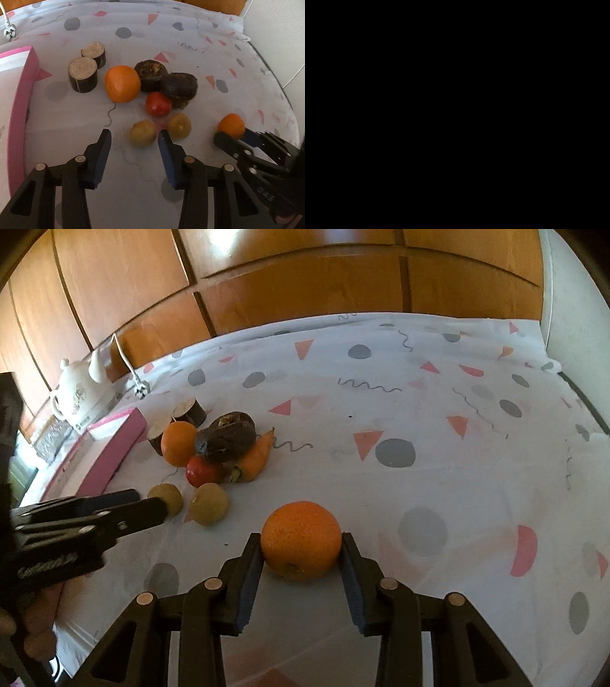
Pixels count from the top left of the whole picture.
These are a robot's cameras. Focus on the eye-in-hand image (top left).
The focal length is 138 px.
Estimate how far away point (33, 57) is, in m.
0.144
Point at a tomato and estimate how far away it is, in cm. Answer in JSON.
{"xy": [158, 105], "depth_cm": 13.9}
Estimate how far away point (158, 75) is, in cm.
16.0
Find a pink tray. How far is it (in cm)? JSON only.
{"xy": [21, 97], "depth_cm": 11.0}
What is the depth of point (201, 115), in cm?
16.4
